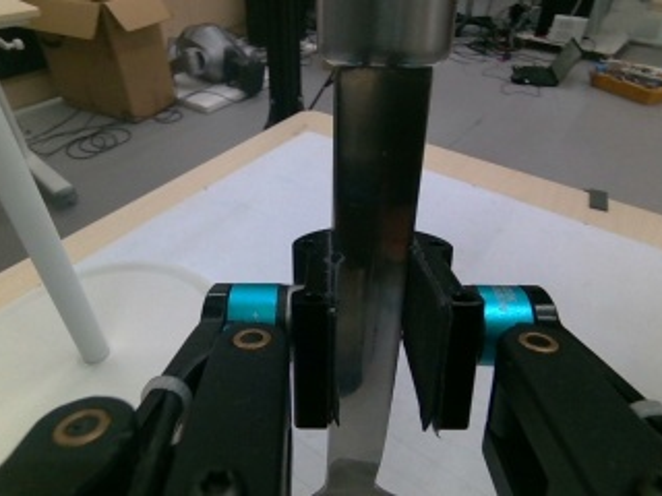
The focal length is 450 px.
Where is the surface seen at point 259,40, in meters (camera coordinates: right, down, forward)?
(-0.484, -1.405, 3.017)

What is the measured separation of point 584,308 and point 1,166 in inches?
17.08

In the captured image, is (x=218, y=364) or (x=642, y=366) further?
(x=642, y=366)

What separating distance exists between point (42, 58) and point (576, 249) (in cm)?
262.3

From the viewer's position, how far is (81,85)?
2.137 m

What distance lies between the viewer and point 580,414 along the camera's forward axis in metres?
0.055

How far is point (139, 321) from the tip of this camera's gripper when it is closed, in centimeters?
29.7

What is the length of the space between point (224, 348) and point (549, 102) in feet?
8.963

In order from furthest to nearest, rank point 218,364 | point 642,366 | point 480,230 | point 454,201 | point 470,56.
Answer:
1. point 470,56
2. point 454,201
3. point 480,230
4. point 642,366
5. point 218,364

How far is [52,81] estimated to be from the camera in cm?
229.9

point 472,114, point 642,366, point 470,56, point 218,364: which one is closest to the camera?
point 218,364

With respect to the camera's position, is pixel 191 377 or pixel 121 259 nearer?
pixel 191 377

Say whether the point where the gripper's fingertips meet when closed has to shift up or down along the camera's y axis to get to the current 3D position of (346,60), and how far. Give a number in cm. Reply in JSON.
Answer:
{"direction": "up", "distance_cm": 3.8}

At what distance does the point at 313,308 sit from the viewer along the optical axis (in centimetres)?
7.5

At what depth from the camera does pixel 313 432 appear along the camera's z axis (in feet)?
0.983

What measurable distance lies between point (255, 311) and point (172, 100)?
2.433m

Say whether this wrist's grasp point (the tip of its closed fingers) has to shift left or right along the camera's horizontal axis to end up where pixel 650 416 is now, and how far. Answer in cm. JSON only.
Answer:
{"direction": "right", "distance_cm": 3.4}

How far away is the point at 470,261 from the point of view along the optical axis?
438 millimetres

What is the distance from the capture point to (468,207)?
51.0 centimetres

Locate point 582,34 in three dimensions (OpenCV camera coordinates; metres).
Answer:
(1.627, -1.388, 2.907)

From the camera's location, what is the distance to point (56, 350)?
33.4cm

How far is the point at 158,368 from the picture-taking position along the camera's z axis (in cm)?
32.4

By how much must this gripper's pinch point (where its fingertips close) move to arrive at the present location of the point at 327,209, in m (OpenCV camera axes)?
(-0.012, -0.050, 0.389)

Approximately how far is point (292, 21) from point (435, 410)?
1.427m

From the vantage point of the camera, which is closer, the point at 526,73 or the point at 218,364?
the point at 218,364

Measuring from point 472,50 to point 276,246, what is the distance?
3.158 meters

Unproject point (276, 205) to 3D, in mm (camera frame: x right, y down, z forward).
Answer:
(-62, -48, 504)
